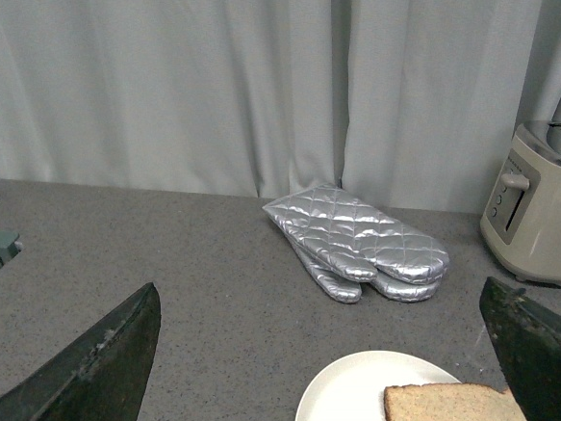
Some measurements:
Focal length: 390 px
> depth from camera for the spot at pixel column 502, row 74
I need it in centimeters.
Roughly 54.5 centimeters.
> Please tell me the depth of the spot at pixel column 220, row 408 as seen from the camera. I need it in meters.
Maybe 0.362 meters.
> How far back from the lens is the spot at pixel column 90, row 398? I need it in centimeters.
About 6.7 centimeters.
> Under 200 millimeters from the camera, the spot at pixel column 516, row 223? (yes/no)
no
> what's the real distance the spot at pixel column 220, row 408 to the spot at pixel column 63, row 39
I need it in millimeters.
Around 576 millimeters.
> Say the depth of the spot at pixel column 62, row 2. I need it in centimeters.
Around 56.3 centimeters.
